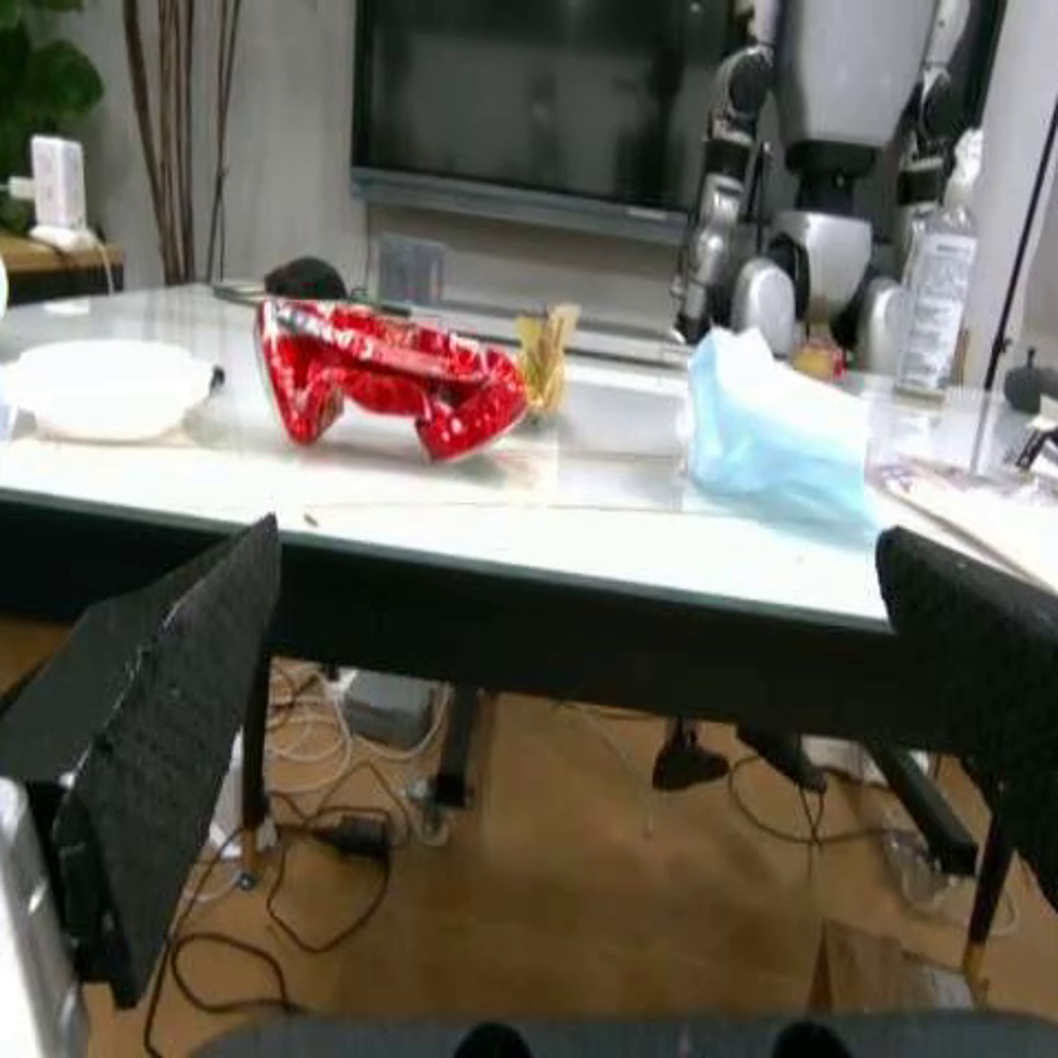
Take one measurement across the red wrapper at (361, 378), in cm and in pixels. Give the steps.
Actual size ~ 12.0 cm
Edges: (265, 366), (528, 400)
Size in the image = sqrt((528 - 265)**2 + (400 - 366)**2) = 265 px
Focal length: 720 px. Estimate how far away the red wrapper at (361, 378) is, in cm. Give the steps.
Depth = focal length * actual size / size in the image = 720 * 12.0 / 265 = 32.6 cm
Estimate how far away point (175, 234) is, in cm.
235.7
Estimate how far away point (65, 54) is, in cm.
225.4
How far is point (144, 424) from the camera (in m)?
0.320
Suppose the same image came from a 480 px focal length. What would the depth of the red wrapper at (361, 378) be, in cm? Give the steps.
Depth = focal length * actual size / size in the image = 480 * 12.0 / 265 = 21.7 cm
